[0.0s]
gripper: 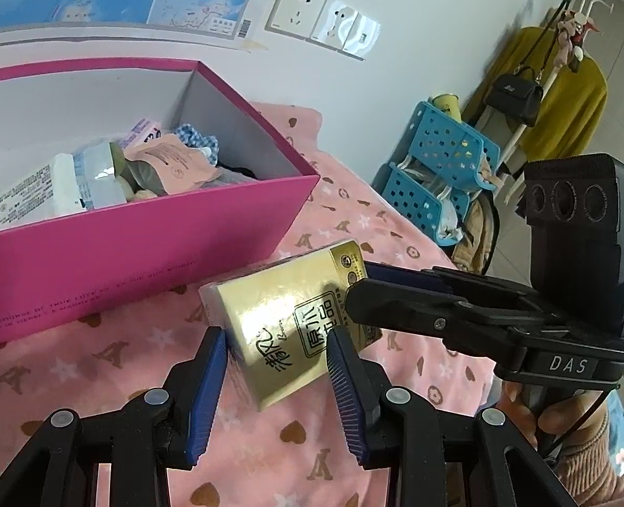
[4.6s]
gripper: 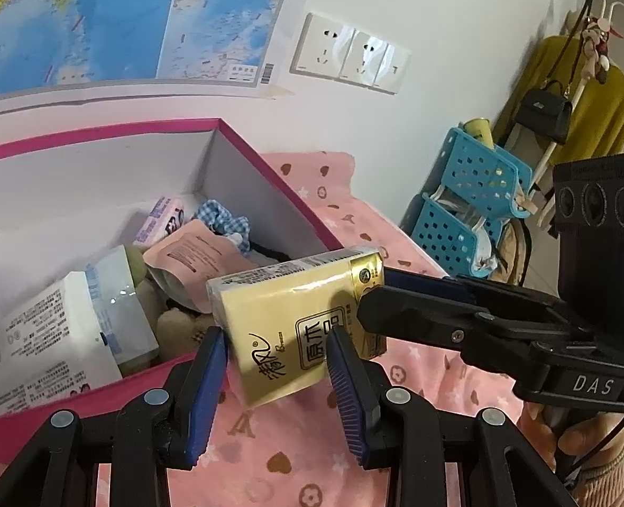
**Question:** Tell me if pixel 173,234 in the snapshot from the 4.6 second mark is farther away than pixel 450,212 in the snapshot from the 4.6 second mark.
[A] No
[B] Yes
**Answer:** A

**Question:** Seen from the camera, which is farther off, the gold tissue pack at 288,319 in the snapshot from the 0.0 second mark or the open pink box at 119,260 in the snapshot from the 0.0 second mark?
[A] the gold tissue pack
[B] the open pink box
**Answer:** B

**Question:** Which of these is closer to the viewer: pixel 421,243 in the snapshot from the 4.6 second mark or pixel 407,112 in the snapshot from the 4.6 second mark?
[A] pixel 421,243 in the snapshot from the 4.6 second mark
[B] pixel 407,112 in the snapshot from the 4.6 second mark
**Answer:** B

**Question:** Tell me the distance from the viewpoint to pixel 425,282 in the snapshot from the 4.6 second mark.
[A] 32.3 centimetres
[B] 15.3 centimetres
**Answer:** B

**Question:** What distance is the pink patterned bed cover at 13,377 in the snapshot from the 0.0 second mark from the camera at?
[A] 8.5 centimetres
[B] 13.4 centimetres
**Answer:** B

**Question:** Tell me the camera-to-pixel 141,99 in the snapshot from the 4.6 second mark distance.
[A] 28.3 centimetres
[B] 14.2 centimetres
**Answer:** A

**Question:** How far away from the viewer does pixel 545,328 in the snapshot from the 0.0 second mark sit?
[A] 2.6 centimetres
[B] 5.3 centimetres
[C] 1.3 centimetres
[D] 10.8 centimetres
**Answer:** D

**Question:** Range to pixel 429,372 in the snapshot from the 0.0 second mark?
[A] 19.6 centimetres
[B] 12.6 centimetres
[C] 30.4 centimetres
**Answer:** C

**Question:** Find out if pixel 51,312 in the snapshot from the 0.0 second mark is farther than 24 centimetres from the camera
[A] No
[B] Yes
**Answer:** A

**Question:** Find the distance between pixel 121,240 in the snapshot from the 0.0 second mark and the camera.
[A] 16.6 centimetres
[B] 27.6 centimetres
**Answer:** A

